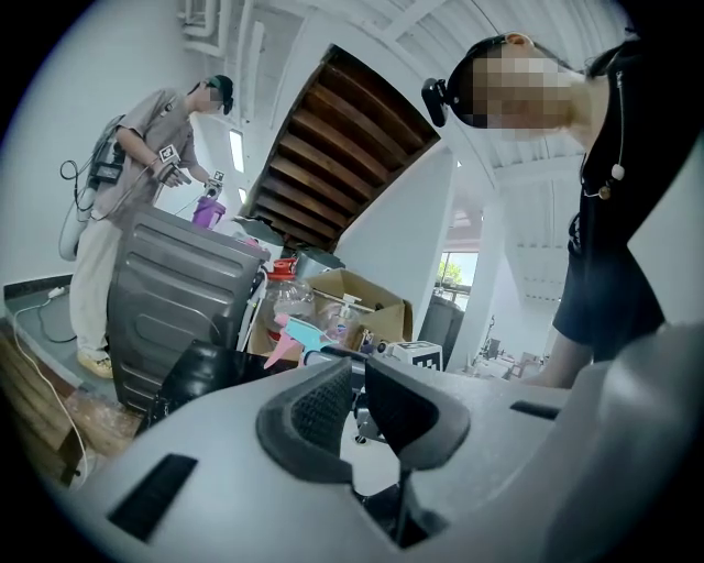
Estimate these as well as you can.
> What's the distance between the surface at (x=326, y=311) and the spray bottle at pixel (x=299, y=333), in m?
Somewhere around 0.631 m.
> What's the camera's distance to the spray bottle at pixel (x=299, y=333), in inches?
Roughly 8.0 in from the viewpoint.
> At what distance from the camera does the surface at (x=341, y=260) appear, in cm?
225.9 cm, roughly.
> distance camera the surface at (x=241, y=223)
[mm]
It's 1012 mm away.
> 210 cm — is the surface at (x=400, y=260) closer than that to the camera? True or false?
True.
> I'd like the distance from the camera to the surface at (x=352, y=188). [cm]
Estimated at 173.0 cm.
